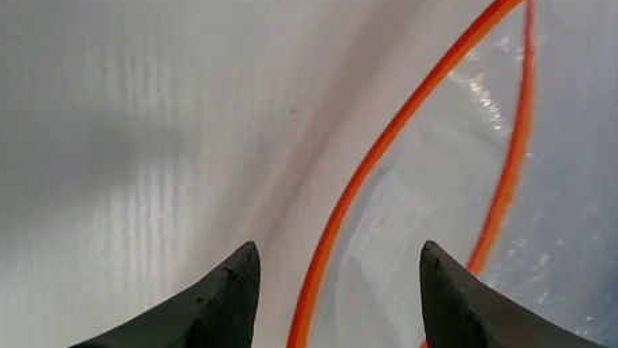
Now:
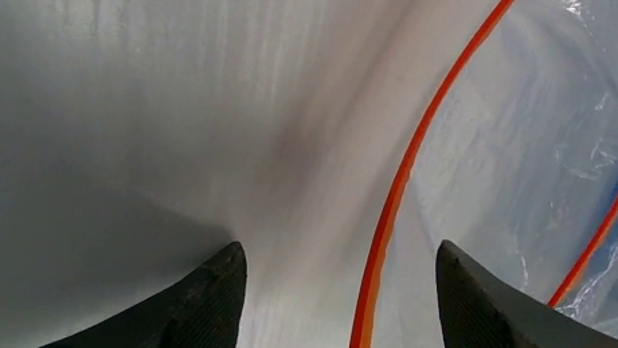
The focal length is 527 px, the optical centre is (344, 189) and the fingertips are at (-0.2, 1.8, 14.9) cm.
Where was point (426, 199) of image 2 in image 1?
[377, 278]
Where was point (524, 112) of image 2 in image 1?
[471, 202]
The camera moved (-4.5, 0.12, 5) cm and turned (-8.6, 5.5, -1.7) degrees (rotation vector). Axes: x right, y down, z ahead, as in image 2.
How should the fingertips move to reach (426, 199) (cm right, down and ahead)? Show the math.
Match in image 1: (377, 278)
Lens distortion: small
Corrected for the turn = (377, 278) rotated by (8.6, -5.5, 1.7) degrees = (325, 198)
Parallax in x = 325 - 426 = -101 px
Pixels from centre = 325 - 344 = -19 px
Depth = (focal length · move right - pixels from centre · move ahead) / parallax = (527 · (-4.5) - (-19) · 5) / (-101) = (-2371.5 - (-95)) / (-101) = -2276.5 / (-101) = 22.5 cm
Right of the camera = (x - centre x) · depth / focal length = (426 - 344) · 22.5 / 527 = 3.5 cm
Down from the camera = (y - centre y) · depth / focal length = (199 - 189) · 22.5 / 527 = 0.4 cm
Offset = (right, down, depth) - fingertips = (3.5, 0.4, 22.5) - (-0.2, 1.8, 14.9) = (3.7, -1.4, 7.6) cm
Between the fingers? no
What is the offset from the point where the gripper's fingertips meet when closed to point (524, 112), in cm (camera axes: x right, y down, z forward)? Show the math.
Match in image 1: (471, 202)
Lens distortion: small
Corrected for the turn = (471, 202) rotated by (8.6, -5.5, 1.7) degrees = (420, 126)
Parallax in x = 420 - 524 = -104 px
Pixels from centre = 420 - 344 = 76 px
Depth = (focal length · move right - pixels from centre · move ahead) / parallax = (527 · (-4.5) - 76 · 5) / (-104) = (-2371.5 - 380) / (-104) = -2751.5 / (-104) = 26.5 cm
Right of the camera = (x - centre x) · depth / focal length = (524 - 344) · 26.5 / 527 = 9.1 cm
Down from the camera = (y - centre y) · depth / focal length = (112 - 189) · 26.5 / 527 = -3.9 cm
Offset = (right, down, depth) - fingertips = (9.1, -3.9, 26.5) - (-0.2, 1.8, 14.9) = (9.3, -5.7, 11.6) cm
Between the fingers? no
